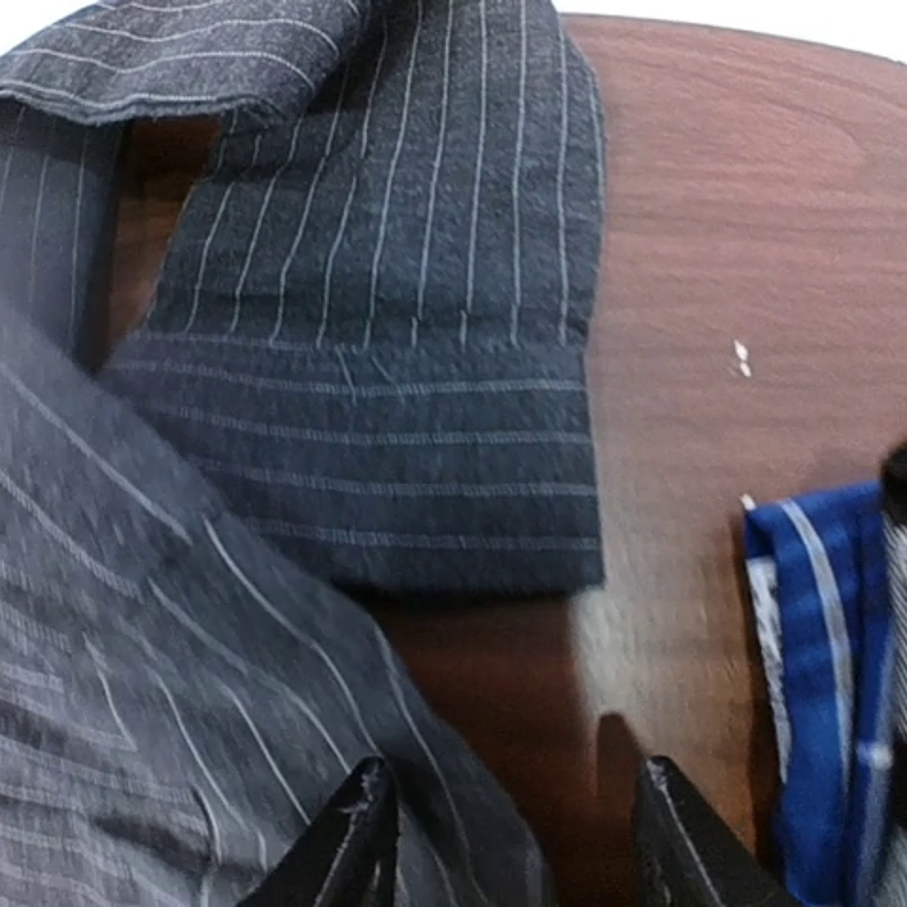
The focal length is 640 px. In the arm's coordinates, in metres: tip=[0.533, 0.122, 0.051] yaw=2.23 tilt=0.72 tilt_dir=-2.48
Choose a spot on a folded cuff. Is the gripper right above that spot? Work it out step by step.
Folded cuff: at (401, 435)
Going straight down, the gripper lands at: (516, 758)
Offset right in the picture ≈ -0.023 m
Offset up in the picture ≈ 0.070 m
Picture right, in the arm's axes = (cos(yaw), sin(yaw)) = (cos(2.23), sin(2.23)) = (-0.612, 0.790)
Picture up, in the arm's axes = (-sin(yaw), cos(yaw)) = (-0.790, -0.612)
Move = offset right × picture right + offset up × picture up = -0.023 × (-0.612, 0.790) + 0.070 × (-0.790, -0.612) = (-0.041, -0.061) m
Target = tip + move = (0.533, 0.122) + (-0.041, -0.061) = (0.492, 0.061) m
Length of the move = √((-0.041)² + (-0.061)²) = 0.073 m
Lined up (within 0.02 m)? 0.073 ≥ 0.02, so no
